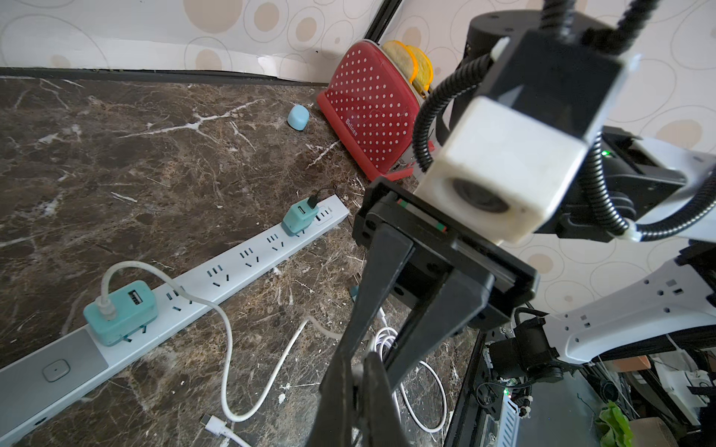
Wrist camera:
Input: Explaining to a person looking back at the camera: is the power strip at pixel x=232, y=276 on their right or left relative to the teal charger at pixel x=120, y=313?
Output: left
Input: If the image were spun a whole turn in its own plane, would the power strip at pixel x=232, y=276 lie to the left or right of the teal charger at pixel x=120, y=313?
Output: right
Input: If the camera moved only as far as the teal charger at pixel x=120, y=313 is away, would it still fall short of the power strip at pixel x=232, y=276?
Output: yes
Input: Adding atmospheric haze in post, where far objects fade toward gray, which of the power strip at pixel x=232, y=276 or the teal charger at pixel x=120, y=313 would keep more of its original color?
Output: the teal charger
